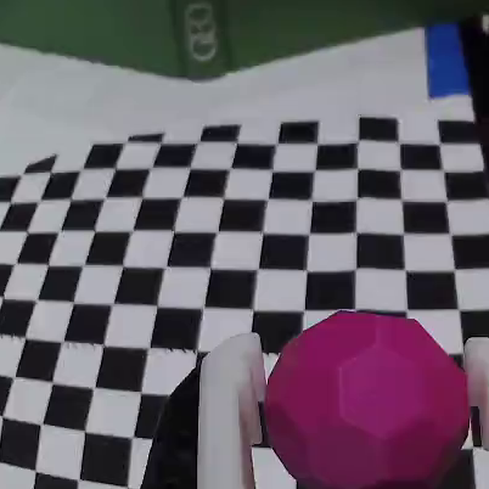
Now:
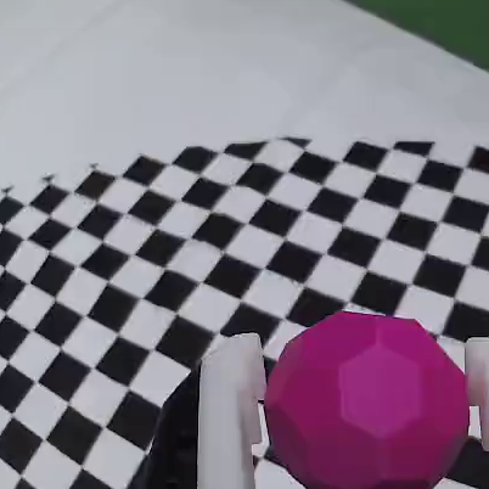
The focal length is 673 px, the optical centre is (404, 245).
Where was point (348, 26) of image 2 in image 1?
[2, 67]
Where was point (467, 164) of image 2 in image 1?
[84, 165]
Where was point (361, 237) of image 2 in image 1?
[2, 266]
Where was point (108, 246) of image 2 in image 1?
out of view
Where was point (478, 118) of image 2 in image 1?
[101, 116]
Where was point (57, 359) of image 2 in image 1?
out of view
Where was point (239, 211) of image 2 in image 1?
out of view
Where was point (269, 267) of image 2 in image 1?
out of view
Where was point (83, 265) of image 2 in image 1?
out of view
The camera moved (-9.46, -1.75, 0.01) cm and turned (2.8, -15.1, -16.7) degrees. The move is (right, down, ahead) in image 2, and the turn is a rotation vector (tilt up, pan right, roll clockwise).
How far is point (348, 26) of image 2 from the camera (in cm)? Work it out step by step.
Same point in image 1: (2, 67)
Lens distortion: too large to triangulate
Depth ≈ 43.3 cm
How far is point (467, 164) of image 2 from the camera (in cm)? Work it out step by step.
Same point in image 1: (84, 165)
Lens distortion: too large to triangulate
Depth ≈ 33.9 cm
